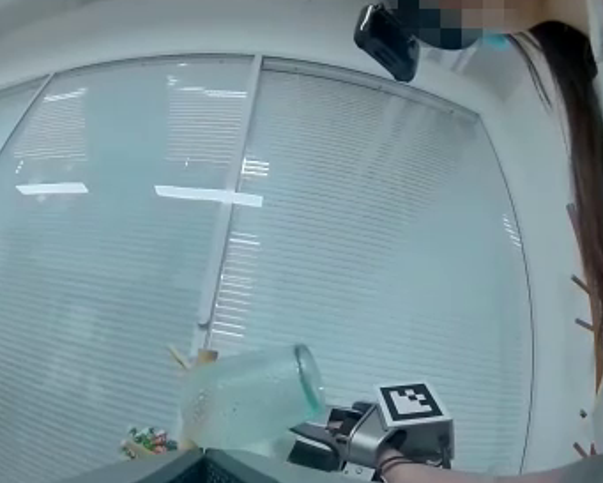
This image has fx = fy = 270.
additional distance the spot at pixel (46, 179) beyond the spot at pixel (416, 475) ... 52.4 centimetres
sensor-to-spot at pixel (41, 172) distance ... 71.3 centimetres
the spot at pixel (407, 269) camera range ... 81.4 centimetres
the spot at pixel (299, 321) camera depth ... 67.4 centimetres
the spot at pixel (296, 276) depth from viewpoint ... 72.6 centimetres
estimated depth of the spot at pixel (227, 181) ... 81.1 centimetres
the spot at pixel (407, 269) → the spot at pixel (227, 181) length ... 59.2 centimetres
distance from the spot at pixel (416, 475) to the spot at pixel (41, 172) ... 127.5 centimetres
